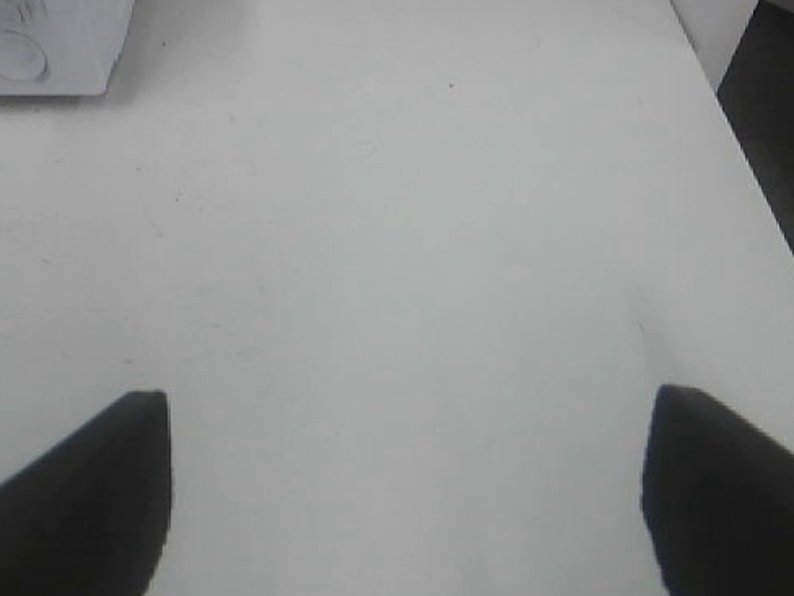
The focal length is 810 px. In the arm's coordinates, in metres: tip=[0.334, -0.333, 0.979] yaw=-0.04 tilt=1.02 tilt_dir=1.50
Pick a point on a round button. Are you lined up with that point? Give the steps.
Round button: pixel (7, 51)
Going straight down, the gripper lands: below the image
Offset right in the image ≈ -0.215 m
Offset up in the image ≈ 0.325 m
Image right, in the arm's axes = (cos(yaw), sin(yaw)) = (cos(-0.04), sin(-0.04)) = (0.999, -0.040)
Image up, in the arm's axes = (-sin(yaw), cos(yaw)) = (0.040, 0.999)
Move = offset right × image right + offset up × image up = -0.215 × (0.999, -0.040) + 0.325 × (0.040, 0.999) = (-0.202, 0.333) m
New position = tip + move = (0.334, -0.333) + (-0.202, 0.333) = (0.132, 0.000) m
Length of the move = √((-0.202)² + 0.333²) = 0.389 m
Lined up (within 0.02 m)? 0.389 ≥ 0.02, so no
